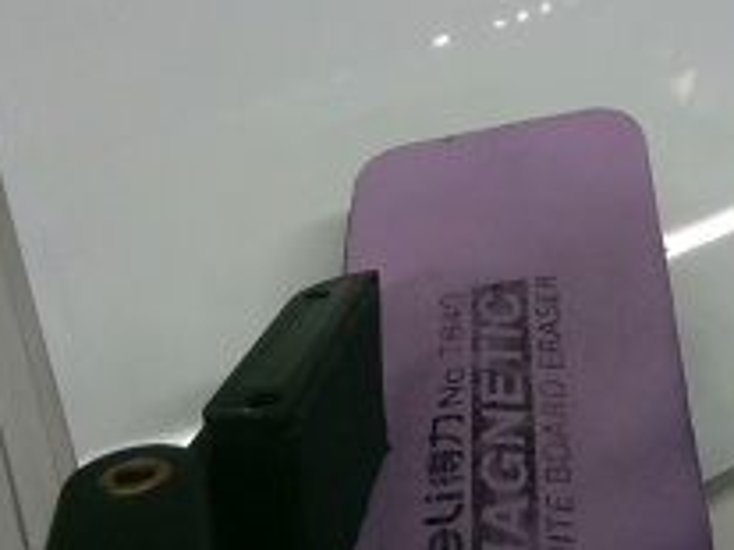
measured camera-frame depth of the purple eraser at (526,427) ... 3.8 inches.
